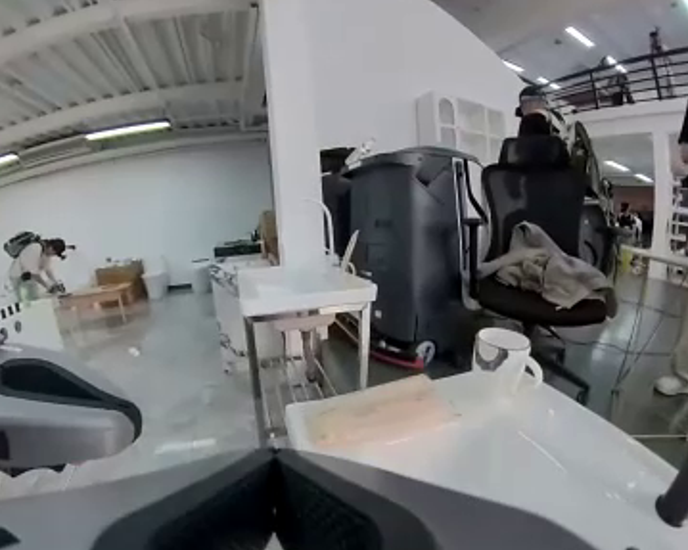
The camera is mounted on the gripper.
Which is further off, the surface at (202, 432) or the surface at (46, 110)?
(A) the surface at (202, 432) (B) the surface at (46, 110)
B
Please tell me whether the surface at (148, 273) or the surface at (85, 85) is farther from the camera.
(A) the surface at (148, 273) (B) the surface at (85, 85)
A
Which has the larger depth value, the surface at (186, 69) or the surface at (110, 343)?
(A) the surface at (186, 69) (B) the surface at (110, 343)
A
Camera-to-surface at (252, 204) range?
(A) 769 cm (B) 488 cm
B
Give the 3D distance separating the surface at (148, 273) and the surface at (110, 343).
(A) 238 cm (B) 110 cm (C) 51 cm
A
